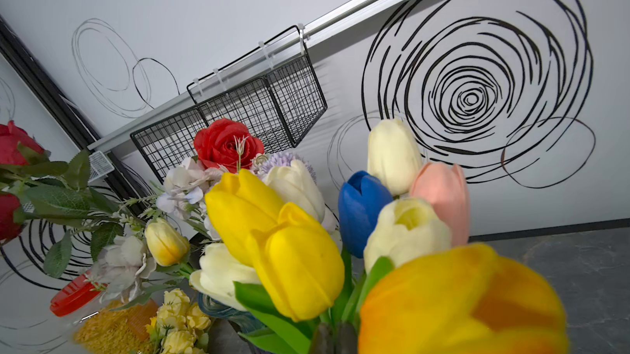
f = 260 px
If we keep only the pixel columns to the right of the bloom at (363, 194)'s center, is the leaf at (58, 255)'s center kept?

no

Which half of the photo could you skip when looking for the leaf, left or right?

right

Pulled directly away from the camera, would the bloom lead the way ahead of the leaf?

no

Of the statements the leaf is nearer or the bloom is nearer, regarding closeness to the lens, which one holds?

the bloom is nearer

